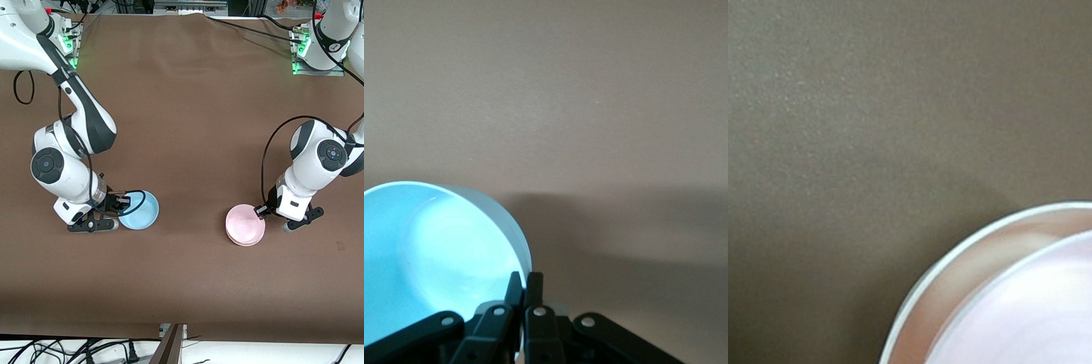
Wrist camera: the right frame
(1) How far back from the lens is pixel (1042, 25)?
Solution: 223 mm.
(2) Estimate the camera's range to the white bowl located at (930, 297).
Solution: 204 mm.
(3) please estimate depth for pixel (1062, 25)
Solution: 225 mm.
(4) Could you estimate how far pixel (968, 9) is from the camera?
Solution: 218 mm.
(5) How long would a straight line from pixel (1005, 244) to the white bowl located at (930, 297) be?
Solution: 30 mm.
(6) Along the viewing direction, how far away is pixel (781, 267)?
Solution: 205 mm.
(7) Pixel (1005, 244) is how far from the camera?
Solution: 208 mm.
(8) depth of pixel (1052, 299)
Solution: 199 mm.
